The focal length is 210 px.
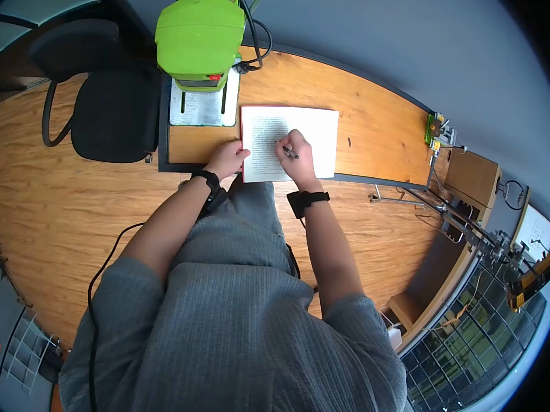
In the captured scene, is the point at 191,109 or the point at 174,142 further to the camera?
the point at 174,142

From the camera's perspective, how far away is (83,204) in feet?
3.814

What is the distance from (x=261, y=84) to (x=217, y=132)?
7.23 inches

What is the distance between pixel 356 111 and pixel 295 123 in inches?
9.72

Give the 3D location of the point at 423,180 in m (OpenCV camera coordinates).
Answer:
(0.766, -0.126, 0.883)

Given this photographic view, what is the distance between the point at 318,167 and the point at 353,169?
0.172 meters

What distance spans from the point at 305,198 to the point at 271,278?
0.745ft

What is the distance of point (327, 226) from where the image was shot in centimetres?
42.8

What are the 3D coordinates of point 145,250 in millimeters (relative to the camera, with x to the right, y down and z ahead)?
(-193, 68, 270)

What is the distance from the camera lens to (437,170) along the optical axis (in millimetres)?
2620

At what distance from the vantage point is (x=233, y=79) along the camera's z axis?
1.487ft

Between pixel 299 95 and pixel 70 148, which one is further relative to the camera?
pixel 70 148

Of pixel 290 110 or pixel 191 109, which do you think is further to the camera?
pixel 290 110

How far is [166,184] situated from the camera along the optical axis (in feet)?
4.869

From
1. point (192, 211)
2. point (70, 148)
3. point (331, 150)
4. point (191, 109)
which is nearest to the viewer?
point (192, 211)

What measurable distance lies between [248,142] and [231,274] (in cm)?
37.4

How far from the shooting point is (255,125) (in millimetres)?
531

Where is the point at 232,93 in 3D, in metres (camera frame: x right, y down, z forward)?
(-0.099, -0.284, 0.471)

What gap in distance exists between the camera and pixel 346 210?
190.5 centimetres

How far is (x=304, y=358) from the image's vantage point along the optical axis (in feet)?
0.680

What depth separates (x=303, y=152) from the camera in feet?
1.562

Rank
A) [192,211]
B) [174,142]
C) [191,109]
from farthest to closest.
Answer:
[174,142]
[191,109]
[192,211]

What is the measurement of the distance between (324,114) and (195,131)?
0.369 m
